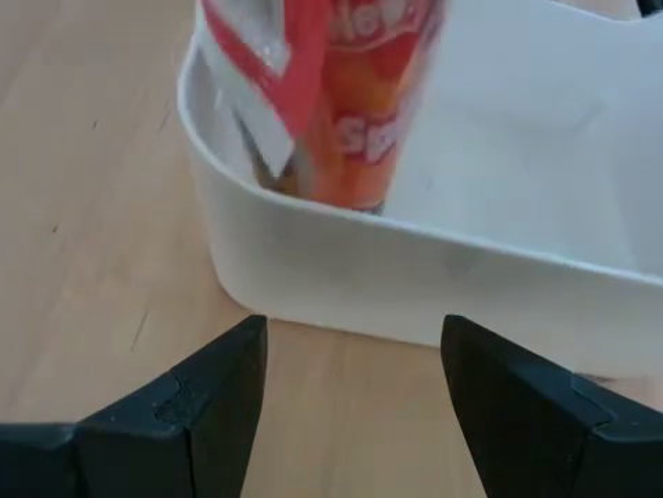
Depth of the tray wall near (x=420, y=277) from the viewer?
Approx. 112 mm.
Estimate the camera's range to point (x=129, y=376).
Approx. 135 mm.
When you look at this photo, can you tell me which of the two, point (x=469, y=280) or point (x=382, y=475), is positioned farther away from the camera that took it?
Point (x=382, y=475).
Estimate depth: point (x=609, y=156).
Approx. 224 mm.
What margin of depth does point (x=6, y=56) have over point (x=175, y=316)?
Approx. 27 mm.
